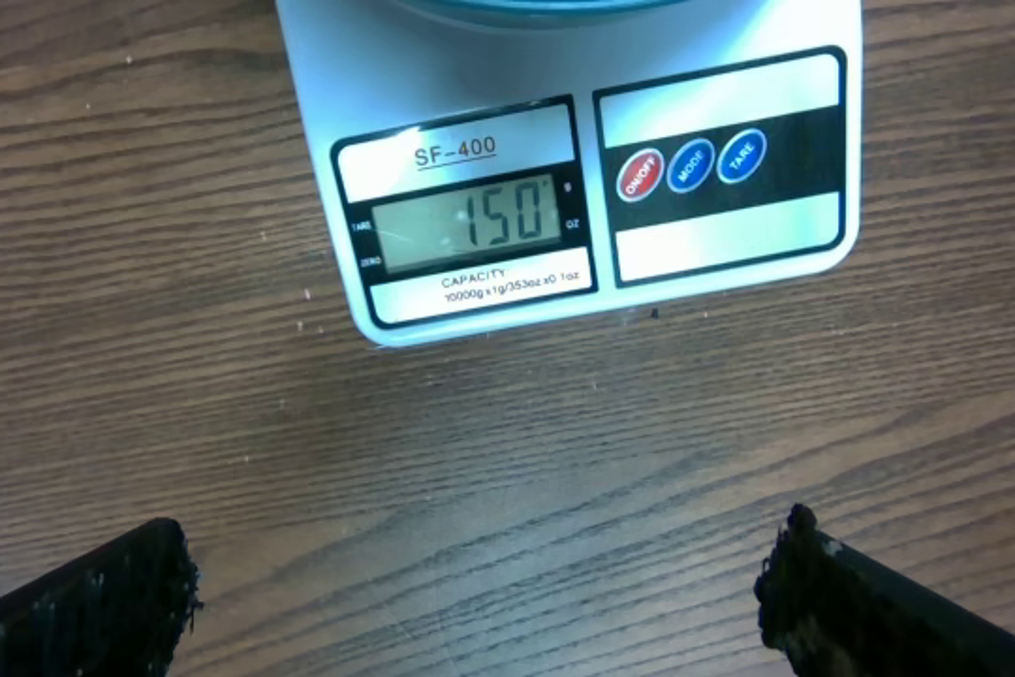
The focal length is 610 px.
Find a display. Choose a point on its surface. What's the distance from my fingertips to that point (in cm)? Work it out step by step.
Where the fingertips would meet: pixel (485, 556), depth: about 9.5 cm
Display: pixel (474, 222), depth: about 17.6 cm
Ahead = object depth - fingertip depth = 17.6 - 9.5 = 8.1 cm
Right of the fingertips: about -0.4 cm
Down from the fingertips: about -6.8 cm
Total distance = sqrt(ahead^2 + right^2 + down^2) = sqrt(8.1^2 + (-0.4)^2 + (-6.8)^2) = 10.6 cm
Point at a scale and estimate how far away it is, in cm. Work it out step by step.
Pixel: (577, 166)
Edges: (316, 173), (859, 173)
Size in the image = 859 - 316 = 543 px
Actual size: about 15.4 cm
Depth = focal length * actual size / size in the image = 610 * 15.4 / 543 = 17.3 cm
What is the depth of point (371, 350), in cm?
20.2
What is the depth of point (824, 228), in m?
0.178
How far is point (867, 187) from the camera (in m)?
0.191
